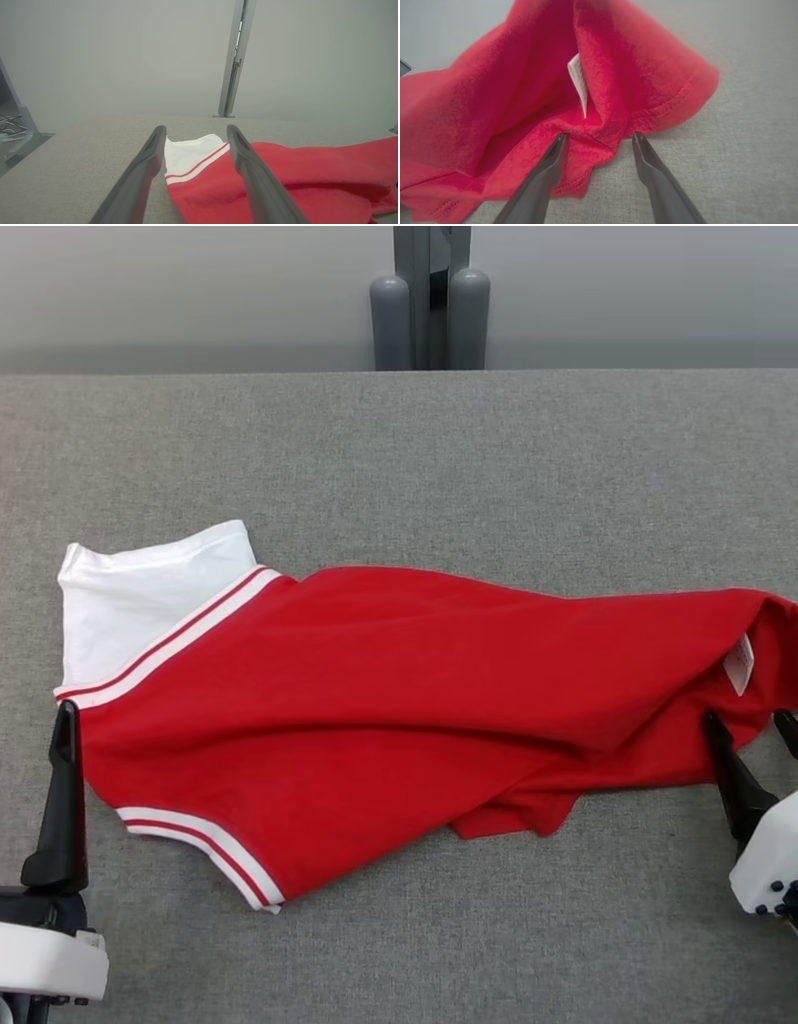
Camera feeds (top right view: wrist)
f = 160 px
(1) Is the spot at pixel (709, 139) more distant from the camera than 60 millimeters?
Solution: yep
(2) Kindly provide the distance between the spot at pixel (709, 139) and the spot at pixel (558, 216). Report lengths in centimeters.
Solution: 11.3 centimeters
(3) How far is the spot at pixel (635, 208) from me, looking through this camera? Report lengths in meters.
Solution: 0.092 meters
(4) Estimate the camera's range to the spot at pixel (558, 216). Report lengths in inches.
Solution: 3.9 inches
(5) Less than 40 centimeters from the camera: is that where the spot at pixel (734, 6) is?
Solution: yep
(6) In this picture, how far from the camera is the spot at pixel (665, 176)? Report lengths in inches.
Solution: 2.7 inches
